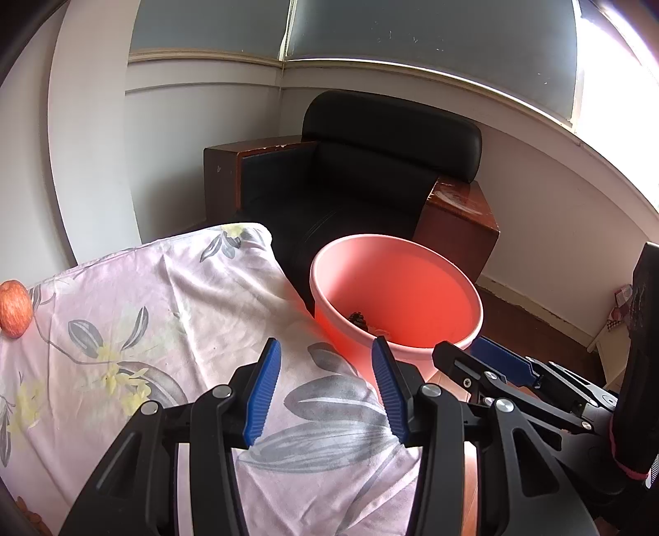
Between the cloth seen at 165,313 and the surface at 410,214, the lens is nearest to the cloth seen at 165,313.
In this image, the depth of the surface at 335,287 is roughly 38 centimeters.
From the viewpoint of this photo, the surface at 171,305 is 26 centimeters away.
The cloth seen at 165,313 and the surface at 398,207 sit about 90 centimeters from each other.
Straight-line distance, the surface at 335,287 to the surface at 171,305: 23 centimeters.
